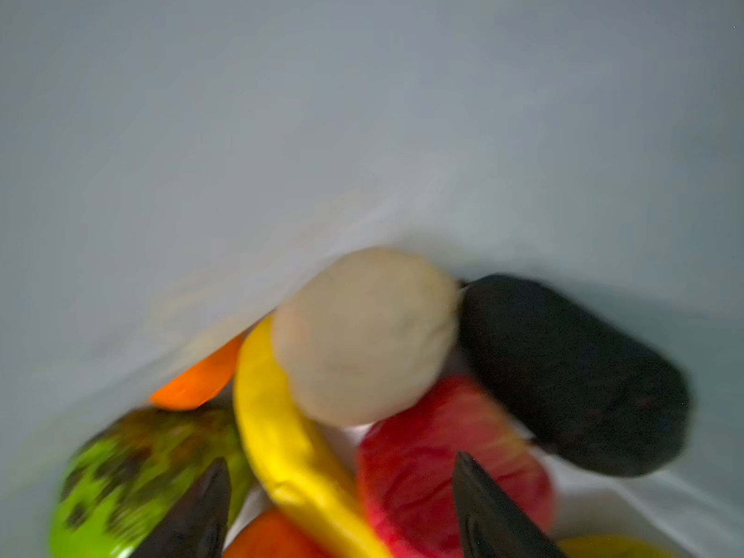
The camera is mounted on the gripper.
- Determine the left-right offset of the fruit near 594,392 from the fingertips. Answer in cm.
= right: 9.6
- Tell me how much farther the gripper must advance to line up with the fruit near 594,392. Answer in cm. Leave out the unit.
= 2.4
